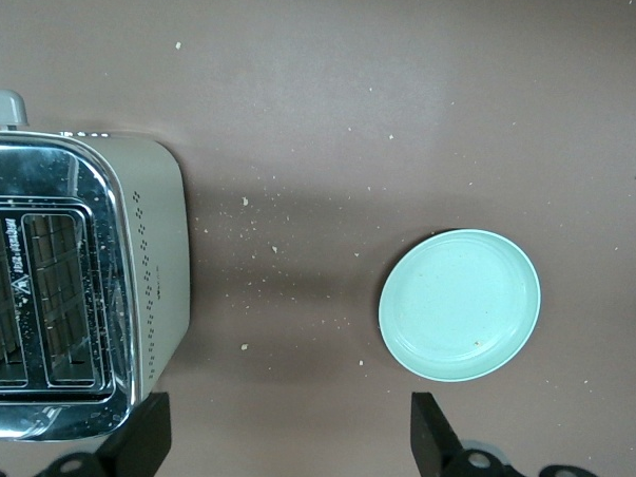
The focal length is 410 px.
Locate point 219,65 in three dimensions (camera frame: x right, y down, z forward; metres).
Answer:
(-0.105, -0.184, 0.438)

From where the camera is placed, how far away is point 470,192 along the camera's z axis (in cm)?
48.4

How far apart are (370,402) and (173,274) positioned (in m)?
0.314

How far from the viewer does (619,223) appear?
1.648ft

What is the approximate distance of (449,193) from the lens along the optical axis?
48.3cm

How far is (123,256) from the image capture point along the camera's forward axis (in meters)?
0.300

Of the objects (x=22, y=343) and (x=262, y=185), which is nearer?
(x=22, y=343)

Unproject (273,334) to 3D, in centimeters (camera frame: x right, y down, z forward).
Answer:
(-5.6, 12.1, 51.4)

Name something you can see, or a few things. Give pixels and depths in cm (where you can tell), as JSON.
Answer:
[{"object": "toaster", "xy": [72, 273]}, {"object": "pale green plate", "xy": [460, 305], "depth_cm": 51.1}]

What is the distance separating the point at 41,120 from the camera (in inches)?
17.40

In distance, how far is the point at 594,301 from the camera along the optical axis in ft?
1.725

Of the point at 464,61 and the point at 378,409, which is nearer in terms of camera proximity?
the point at 464,61

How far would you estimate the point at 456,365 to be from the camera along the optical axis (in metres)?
0.525

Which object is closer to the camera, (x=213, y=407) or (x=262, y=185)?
(x=262, y=185)

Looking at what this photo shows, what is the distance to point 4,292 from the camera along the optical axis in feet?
1.119

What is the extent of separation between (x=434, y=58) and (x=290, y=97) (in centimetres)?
16.2

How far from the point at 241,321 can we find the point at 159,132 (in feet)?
0.789

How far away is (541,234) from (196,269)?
0.423 m
